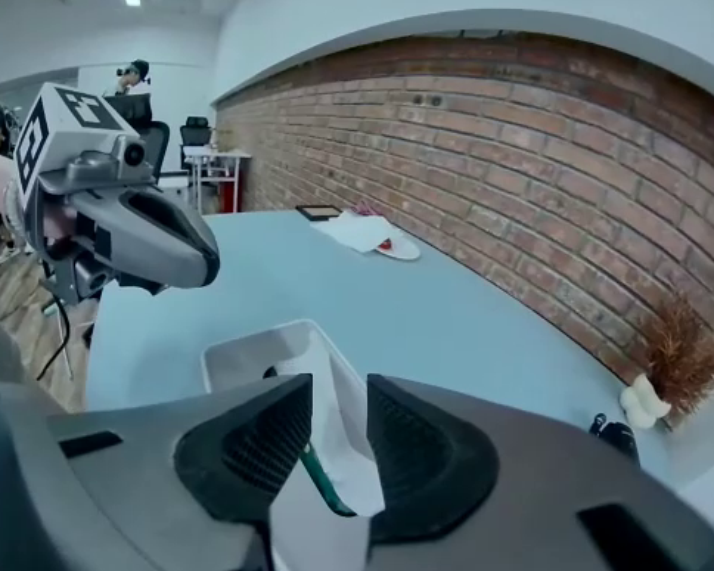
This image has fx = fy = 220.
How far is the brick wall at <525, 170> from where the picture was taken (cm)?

Roughly 45.1 centimeters from the viewpoint.

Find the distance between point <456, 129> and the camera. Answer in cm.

Maybe 54.4 centimeters.

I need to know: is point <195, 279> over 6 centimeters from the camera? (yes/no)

yes

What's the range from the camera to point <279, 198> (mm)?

I'd say 1476 millimeters.

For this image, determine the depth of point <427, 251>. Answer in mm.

About 661 millimeters.

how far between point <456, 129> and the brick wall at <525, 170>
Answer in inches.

My estimate is 9.3 inches.

